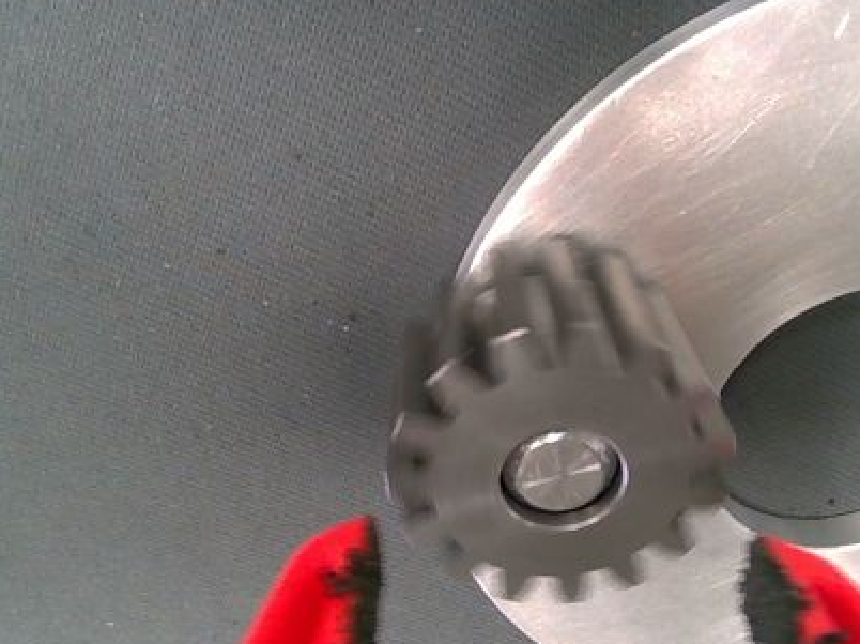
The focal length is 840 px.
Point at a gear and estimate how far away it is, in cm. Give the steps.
Location: (561, 431)
Edge pixels: (400, 503), (691, 349)
Size in pixels = sqrt((691 - 400)^2 + (503 - 349)^2) = 329 px
Actual size ≈ 3.9 cm
Depth = focal length * actual size / size in pixels = 840 * 3.9 / 329 = 10.0 cm
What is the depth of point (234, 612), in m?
0.154
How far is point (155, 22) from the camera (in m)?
0.104
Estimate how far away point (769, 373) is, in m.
0.133
